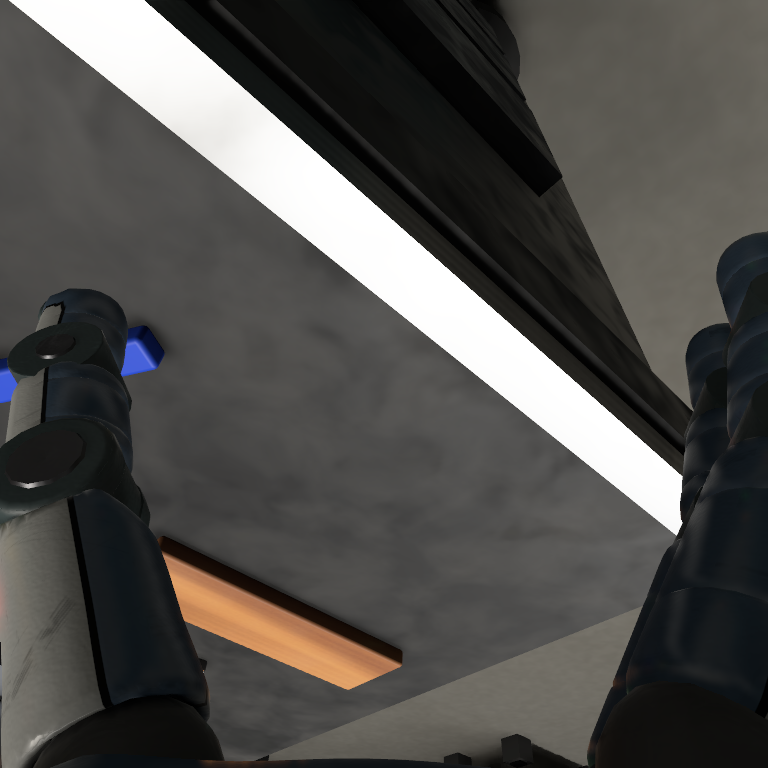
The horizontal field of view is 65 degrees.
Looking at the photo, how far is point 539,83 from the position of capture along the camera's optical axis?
1005 millimetres

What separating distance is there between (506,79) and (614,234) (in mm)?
702

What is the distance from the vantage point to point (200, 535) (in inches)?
11.30

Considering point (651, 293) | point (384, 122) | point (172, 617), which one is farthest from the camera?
point (651, 293)

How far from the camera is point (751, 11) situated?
0.926 meters

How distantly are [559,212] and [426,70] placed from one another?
15.1 cm

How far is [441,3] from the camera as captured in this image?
52.2cm

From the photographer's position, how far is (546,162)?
41.9cm

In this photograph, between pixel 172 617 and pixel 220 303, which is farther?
pixel 220 303

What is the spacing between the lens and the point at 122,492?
8.3 cm

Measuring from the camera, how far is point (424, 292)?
0.563 feet

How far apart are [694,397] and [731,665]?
2.84 inches

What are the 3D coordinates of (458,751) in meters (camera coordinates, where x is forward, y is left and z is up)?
(3.009, -0.374, -1.847)

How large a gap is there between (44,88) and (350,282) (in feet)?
0.319

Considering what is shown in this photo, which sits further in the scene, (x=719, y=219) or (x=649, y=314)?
(x=649, y=314)

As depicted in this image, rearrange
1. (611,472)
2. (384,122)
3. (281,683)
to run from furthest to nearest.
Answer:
(281,683), (611,472), (384,122)

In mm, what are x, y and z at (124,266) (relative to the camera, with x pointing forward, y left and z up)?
(192, 83, 38)

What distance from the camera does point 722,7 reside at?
0.924m

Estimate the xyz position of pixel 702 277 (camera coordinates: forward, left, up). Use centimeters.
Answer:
(122.7, -65.3, 21.8)

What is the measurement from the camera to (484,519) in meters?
0.269

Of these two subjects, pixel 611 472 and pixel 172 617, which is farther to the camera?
pixel 611 472

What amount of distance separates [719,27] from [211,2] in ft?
3.563

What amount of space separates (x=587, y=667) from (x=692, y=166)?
1994mm
